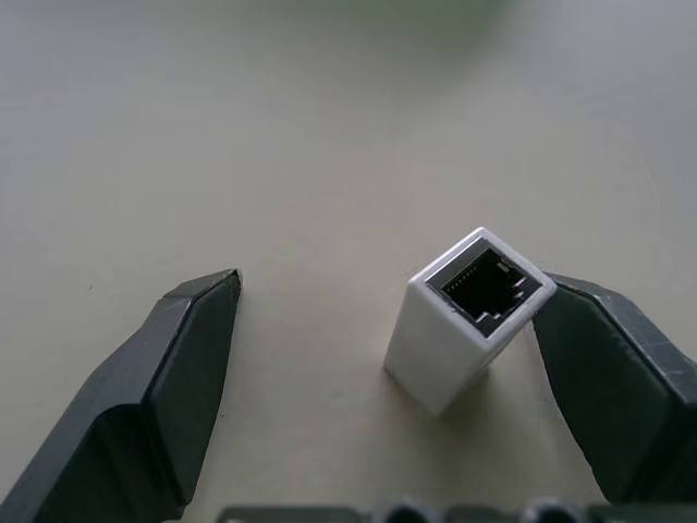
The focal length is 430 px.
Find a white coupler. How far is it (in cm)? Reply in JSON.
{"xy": [462, 316], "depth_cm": 7.4}
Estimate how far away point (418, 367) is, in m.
0.086
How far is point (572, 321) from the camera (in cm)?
8.2
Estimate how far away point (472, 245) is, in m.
0.082
